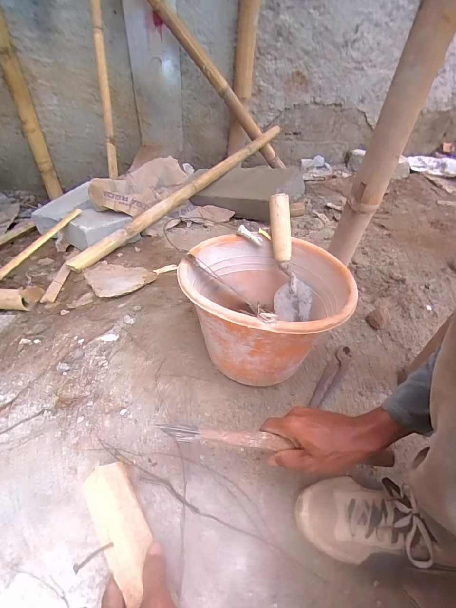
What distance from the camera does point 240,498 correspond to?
451 millimetres

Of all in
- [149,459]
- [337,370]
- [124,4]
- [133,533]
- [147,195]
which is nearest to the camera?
[133,533]

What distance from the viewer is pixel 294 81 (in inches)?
62.32

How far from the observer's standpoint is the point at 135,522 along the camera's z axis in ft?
1.20

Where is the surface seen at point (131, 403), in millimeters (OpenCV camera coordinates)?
(-166, 171, 537)

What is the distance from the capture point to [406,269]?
0.92 meters

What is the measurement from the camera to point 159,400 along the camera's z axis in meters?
0.54

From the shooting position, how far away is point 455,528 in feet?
1.00

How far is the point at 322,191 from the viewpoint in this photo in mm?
1685

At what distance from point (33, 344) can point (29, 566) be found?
469 mm

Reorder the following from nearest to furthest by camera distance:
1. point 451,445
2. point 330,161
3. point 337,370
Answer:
1. point 451,445
2. point 337,370
3. point 330,161

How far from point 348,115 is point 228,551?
206.1cm

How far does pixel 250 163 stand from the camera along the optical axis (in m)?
1.85

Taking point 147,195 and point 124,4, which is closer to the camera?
point 147,195

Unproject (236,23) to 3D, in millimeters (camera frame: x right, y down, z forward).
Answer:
(37, -1242, 1381)

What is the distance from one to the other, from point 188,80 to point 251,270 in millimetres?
1461

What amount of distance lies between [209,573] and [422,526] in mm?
264

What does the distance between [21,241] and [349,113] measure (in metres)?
1.82

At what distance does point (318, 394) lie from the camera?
58.4 cm

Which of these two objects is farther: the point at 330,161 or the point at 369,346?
the point at 330,161

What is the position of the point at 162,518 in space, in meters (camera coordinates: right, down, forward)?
(-0.090, 0.294, 0.426)

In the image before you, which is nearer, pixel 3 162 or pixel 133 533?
pixel 133 533

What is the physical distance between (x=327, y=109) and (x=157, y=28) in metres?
0.92
